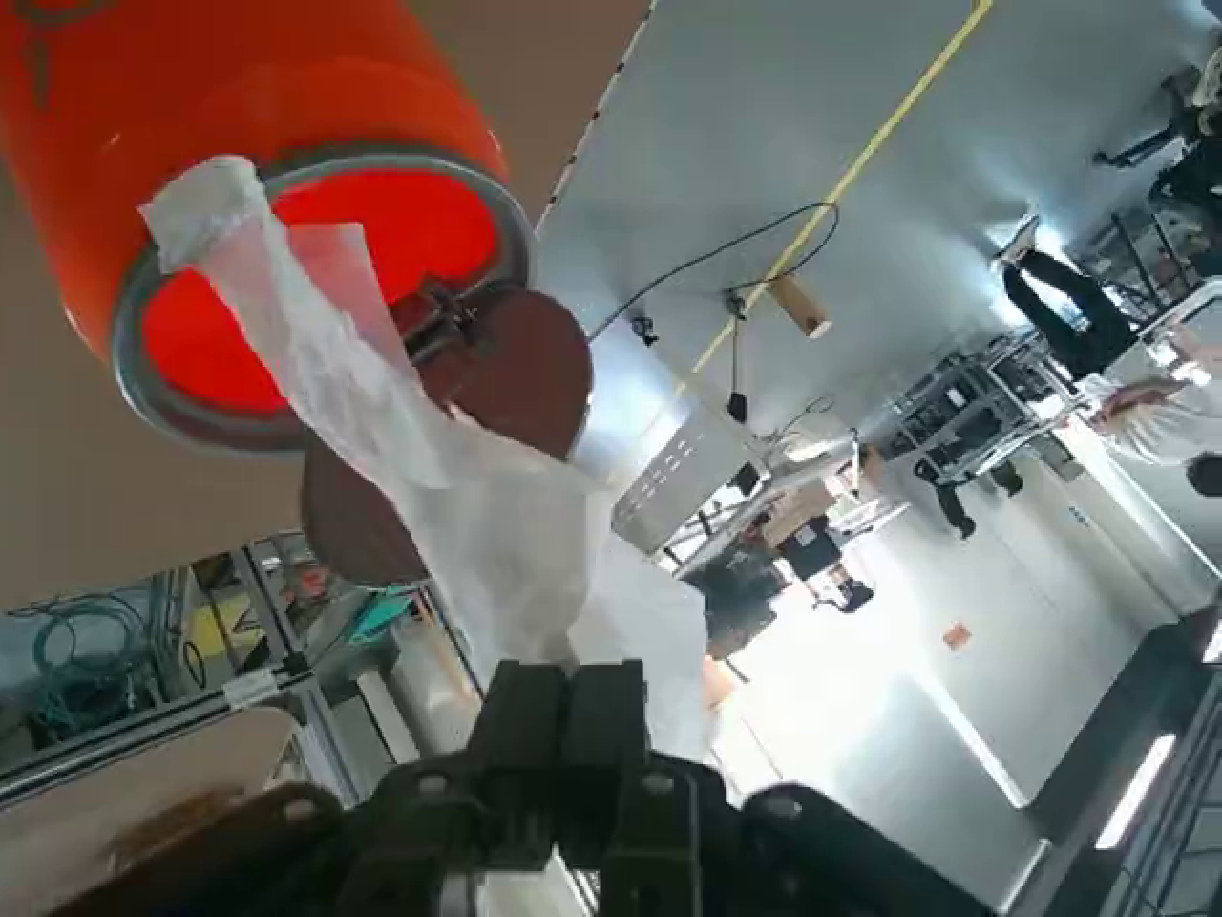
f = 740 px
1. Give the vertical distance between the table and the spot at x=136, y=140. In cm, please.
17.5
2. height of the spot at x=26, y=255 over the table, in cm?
0.0
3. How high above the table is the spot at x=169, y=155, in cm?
18.6
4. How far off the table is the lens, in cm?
40.4
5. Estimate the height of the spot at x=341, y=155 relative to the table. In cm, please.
21.0
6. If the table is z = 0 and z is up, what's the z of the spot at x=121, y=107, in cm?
16.2
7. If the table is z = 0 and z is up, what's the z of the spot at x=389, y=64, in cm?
17.3
